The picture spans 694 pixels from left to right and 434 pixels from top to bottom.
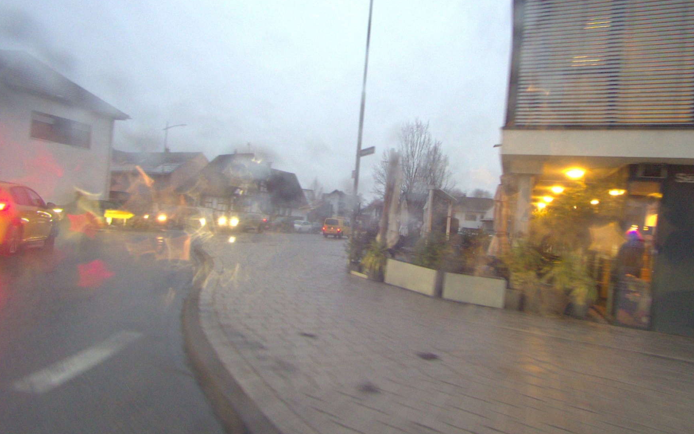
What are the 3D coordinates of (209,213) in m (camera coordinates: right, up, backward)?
(-14.06, 0.30, -40.66)

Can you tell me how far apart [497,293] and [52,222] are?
10.5 m

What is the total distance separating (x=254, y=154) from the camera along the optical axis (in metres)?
49.1

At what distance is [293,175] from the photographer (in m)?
67.8

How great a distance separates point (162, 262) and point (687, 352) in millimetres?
10135

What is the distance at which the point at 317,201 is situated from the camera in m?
53.0

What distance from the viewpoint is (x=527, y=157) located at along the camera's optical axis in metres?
7.49

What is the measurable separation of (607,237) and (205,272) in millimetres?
8376

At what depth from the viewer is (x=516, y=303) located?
7598 millimetres

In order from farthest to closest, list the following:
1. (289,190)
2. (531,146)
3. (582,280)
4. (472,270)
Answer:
(289,190) → (472,270) → (531,146) → (582,280)

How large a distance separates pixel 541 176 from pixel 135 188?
2322 inches

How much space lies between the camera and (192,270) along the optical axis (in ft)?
28.6

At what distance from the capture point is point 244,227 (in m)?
28.3

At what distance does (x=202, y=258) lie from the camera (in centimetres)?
1080

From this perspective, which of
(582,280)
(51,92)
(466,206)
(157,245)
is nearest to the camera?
(582,280)

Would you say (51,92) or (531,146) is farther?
(51,92)

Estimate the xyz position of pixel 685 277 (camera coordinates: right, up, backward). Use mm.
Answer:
(5947, -1021, -6682)

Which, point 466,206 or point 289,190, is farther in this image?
point 466,206

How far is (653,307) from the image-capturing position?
22.4 feet

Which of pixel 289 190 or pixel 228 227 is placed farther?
pixel 289 190

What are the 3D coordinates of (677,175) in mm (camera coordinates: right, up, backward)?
(5866, 699, -6795)

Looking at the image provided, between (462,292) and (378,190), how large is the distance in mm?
20193

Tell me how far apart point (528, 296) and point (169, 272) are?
7170 millimetres
